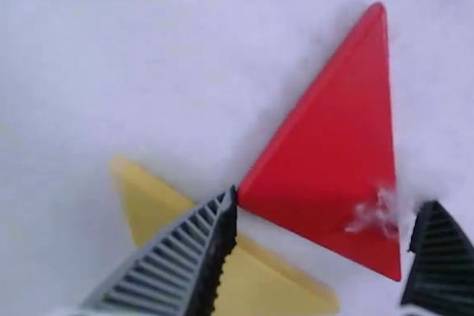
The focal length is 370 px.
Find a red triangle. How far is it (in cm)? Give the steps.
Position in the image: (338, 152)
Edge pixels: (264, 149), (392, 141)
Size in the image = sqrt((392 - 264)^2 + (149 - 141)^2) = 128 px
Physical size: about 3.7 cm
Distance = focal length * physical size / size in the image = 370 * 3.7 / 128 = 10.7 cm
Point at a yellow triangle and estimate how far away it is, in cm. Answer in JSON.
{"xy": [257, 283], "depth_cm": 13.4}
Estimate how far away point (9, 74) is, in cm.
10.3
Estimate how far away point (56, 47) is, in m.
0.101
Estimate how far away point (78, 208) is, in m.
0.123
